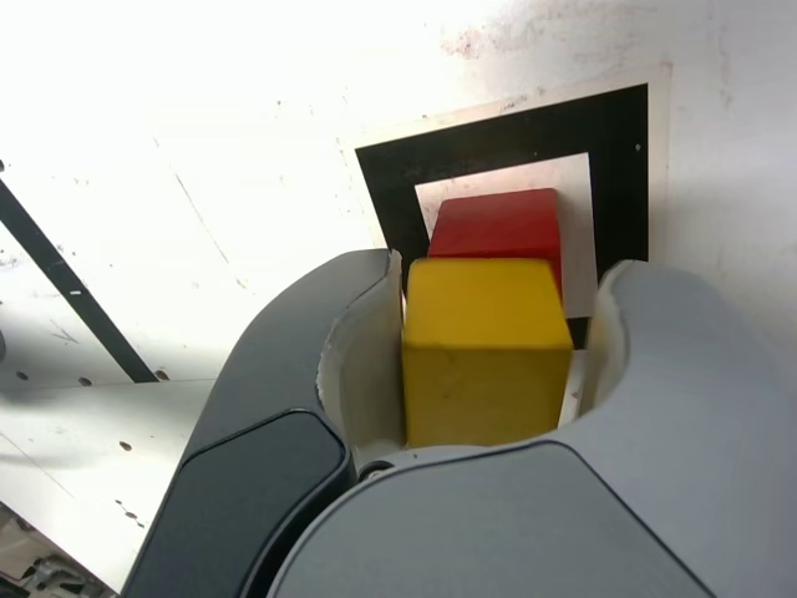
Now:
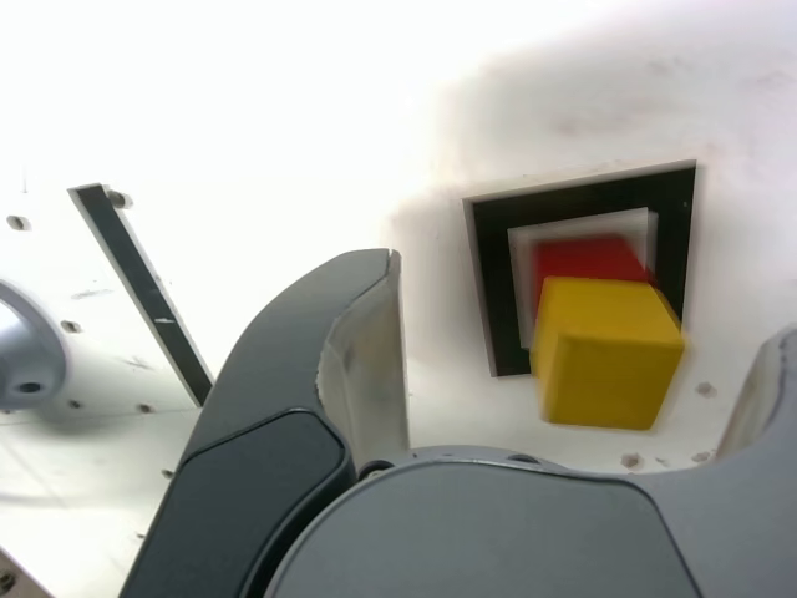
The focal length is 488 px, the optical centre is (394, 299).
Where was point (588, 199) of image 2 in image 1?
[508, 145]
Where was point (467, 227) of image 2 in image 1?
[366, 184]
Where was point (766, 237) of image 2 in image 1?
[751, 190]
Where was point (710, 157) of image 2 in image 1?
[668, 80]
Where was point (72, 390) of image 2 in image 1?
[16, 362]
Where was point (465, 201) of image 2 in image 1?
[357, 152]
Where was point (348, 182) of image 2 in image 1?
[222, 134]
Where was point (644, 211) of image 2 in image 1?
[584, 157]
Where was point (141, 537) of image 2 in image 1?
[119, 502]
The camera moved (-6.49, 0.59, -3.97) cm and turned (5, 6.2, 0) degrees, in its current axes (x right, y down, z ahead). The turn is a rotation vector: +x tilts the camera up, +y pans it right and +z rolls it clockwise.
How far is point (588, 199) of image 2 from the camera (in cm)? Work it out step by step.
Match in image 1: (508, 145)
Lens distortion: small
With the camera's turn undone = (508, 145) rotated by (-5, -6.2, 0) degrees = (451, 193)
Parallax in x = 451 - 588 = -137 px
Pixels from centre = 451 - 394 = 57 px
Depth = (focal length * move right - pixels from centre * move ahead) / parallax = (488 * (-6.49) - 57 * (-3.97)) / (-137) = (-3167.12 - (-226.29)) / (-137) = -2940.83 / (-137) = 21.5 cm
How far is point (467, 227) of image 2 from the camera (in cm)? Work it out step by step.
Match in image 1: (366, 184)
Lens distortion: small
With the camera's turn undone = (366, 184) rotated by (-5, -6.2, 0) degrees = (313, 227)
Parallax in x = 313 - 467 = -154 px
Pixels from centre = 313 - 394 = -81 px
Depth = (focal length * move right - pixels from centre * move ahead) / parallax = (488 * (-6.49) - (-81) * (-3.97)) / (-154) = (-3167.12 - 321.57) / (-154) = -3488.69 / (-154) = 22.7 cm
